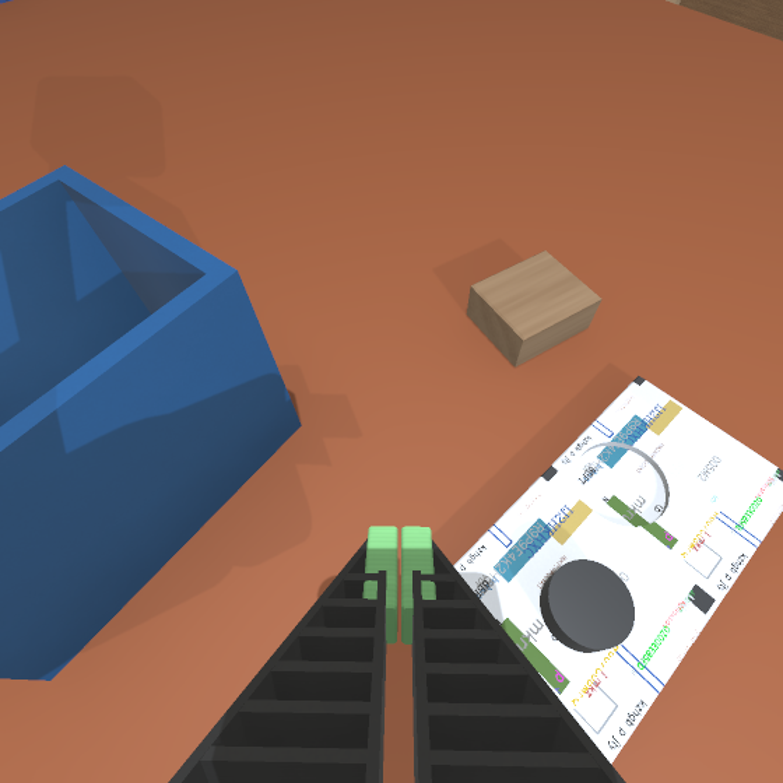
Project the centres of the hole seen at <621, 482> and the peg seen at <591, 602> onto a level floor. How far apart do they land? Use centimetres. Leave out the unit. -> 5
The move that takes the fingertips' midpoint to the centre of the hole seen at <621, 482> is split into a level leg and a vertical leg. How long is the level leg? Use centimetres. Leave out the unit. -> 8
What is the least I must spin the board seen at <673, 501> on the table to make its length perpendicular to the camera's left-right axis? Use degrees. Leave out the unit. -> 51
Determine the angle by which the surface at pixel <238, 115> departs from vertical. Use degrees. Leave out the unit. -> 90
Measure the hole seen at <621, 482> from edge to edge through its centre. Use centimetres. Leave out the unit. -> 3
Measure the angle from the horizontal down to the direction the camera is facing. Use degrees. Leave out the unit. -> 57
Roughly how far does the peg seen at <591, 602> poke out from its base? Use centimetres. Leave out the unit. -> 1
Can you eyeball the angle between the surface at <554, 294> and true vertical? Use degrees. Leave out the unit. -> 90
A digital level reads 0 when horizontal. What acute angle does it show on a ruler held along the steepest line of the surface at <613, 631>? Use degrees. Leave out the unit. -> 0
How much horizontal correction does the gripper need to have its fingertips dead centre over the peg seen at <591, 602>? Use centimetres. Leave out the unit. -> 5
